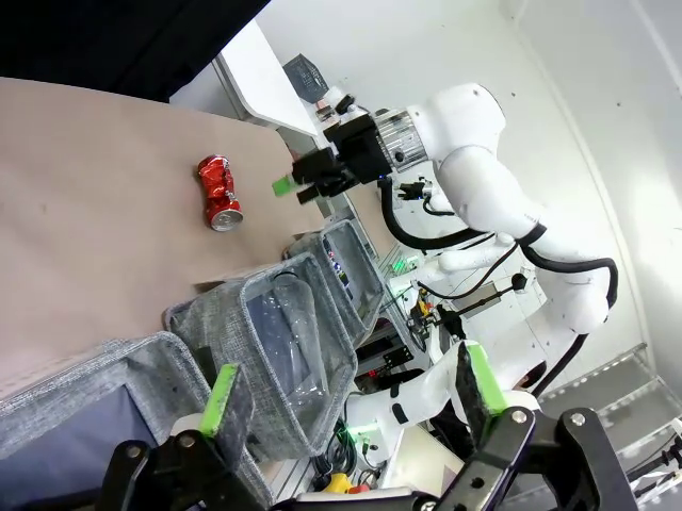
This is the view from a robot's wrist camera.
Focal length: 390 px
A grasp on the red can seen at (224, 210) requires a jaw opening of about 0.045 metres.
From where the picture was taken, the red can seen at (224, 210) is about 0.567 metres away.
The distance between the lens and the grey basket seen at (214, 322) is 0.394 metres.
